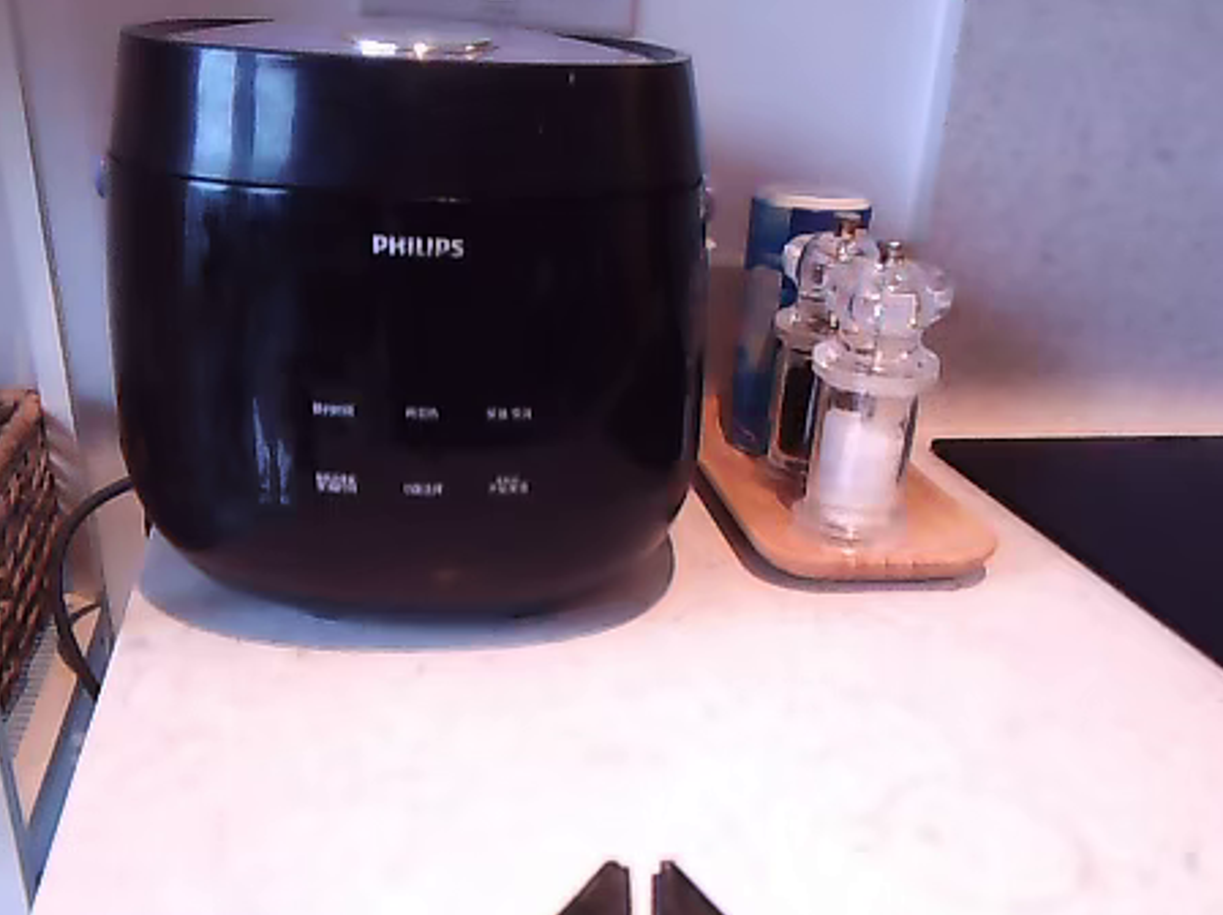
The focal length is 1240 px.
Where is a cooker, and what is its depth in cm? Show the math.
Pixel: (404, 309)
Edges: (110, 315), (704, 315)
Apparent span = 704 − 110 = 594 px
Physical span ≈ 21.7 cm
Distance = focal length × physical span / apparent span = 1240 × 21.7 / 594 = 45.3 cm
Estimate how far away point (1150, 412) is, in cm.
77.3
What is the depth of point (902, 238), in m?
0.701
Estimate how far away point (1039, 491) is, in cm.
68.4
